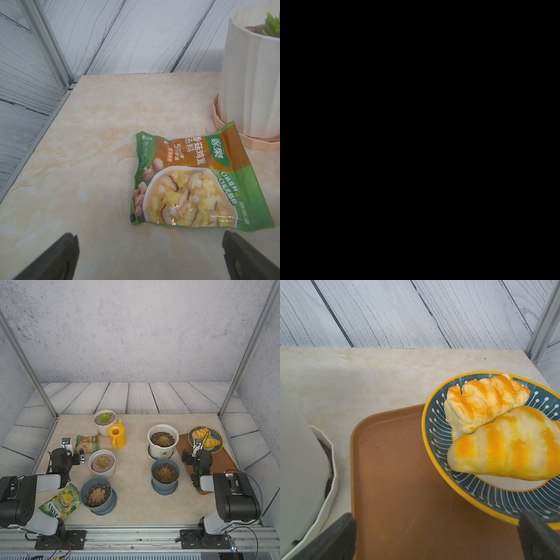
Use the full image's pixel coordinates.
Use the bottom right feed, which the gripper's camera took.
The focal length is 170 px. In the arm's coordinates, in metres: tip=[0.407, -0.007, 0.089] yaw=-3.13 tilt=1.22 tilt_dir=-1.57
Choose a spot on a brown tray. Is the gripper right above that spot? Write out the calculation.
Brown tray: pixel (409, 493)
Where the gripper would land: (435, 542)
Error right in the picture ≈ -0.028 m
Error up in the picture ≈ 0.039 m
Picture right, in the arm's axes = (cos(yaw), sin(yaw)) = (cos(-3.13), sin(-3.13)) = (-1.000, -0.012)
Picture up, in the arm's axes = (-sin(yaw), cos(yaw)) = (0.012, -1.000)
Move = error right × picture right + error up × picture up = -0.028 × (-1.000, -0.012) + 0.039 × (0.012, -1.000) = (0.028, -0.039) m
Goal = tip + move = (0.407, -0.007) + (0.028, -0.039) = (0.435, -0.046) m
Distance to move = √(0.028² + (-0.039)²) = 0.048 m
Lined up (within 0.02 m)? 0.048 ≥ 0.02, so no
